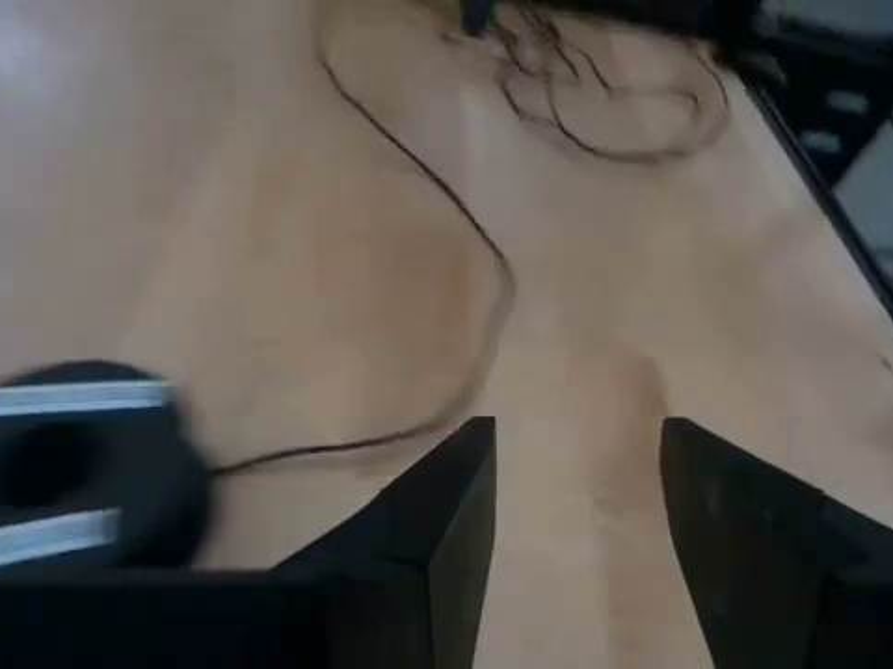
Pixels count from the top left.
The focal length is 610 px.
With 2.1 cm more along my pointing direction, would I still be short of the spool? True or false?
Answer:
true
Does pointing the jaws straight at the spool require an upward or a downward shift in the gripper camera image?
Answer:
down
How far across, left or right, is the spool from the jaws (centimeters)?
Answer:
12.8 cm left
